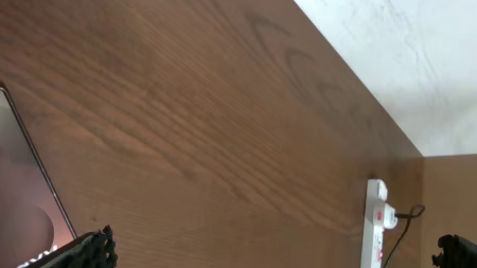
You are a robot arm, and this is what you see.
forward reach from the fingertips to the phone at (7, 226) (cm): 12.1
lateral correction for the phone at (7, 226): left
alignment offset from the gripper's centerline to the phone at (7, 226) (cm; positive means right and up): -20.1, -9.9
